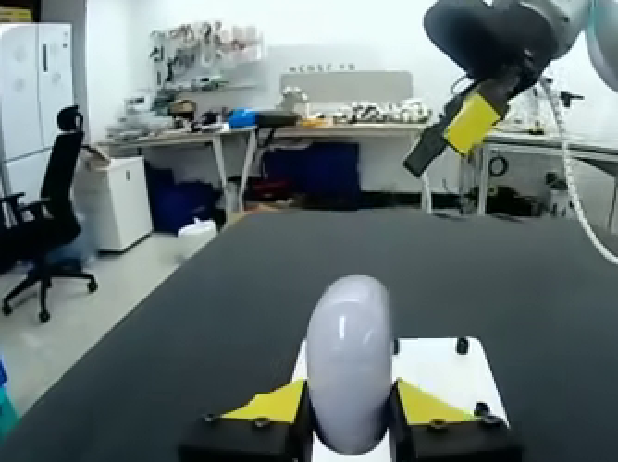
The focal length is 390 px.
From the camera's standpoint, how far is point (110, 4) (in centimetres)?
291.9

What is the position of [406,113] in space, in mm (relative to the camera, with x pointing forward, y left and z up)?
(2616, -672, 836)

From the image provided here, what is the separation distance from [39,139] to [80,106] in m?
0.529

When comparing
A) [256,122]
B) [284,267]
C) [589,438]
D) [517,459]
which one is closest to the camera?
[517,459]

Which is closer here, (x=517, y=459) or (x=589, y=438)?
(x=517, y=459)

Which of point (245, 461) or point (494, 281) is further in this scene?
point (494, 281)

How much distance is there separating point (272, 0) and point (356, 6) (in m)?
0.713

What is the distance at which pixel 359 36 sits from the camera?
2.812 meters

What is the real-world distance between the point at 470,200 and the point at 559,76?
1.218 m

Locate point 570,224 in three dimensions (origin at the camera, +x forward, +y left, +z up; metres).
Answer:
(0.588, -0.467, 0.013)

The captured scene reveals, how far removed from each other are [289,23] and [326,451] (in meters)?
3.283

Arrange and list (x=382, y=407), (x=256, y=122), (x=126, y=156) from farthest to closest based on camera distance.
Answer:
(x=126, y=156), (x=256, y=122), (x=382, y=407)

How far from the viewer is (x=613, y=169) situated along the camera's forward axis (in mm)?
1860

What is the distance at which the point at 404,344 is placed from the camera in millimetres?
320

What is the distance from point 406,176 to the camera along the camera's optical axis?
2.924 meters

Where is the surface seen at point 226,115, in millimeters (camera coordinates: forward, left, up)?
(3128, 703, 961)

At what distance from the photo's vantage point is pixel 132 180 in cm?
263.9

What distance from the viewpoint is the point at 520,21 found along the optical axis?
27.5 cm

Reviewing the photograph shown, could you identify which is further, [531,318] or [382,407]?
[531,318]

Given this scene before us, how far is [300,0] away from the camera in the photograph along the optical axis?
283.7 centimetres

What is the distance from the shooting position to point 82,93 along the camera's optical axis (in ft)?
9.477

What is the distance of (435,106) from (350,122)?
0.757 metres

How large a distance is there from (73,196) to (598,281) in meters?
3.017
